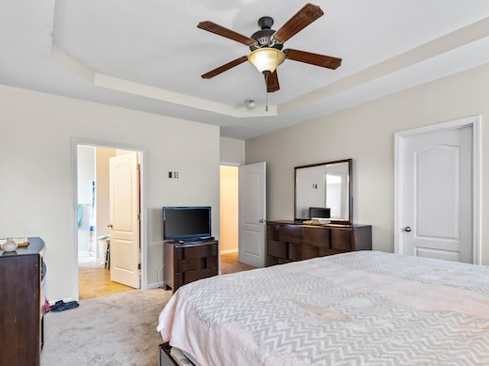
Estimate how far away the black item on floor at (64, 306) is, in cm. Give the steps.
Edge pixels: (49, 309), (79, 303)
Physical span ≈ 35.4 cm
Span in pixels = sqrt((79 - 49)^2 + (309 - 303)^2) = 31 px
Focal length ≈ 290 px
Distance from the camera = focal length * physical span / span in pixels = 290 * 35.4 / 31 = 331.2 cm
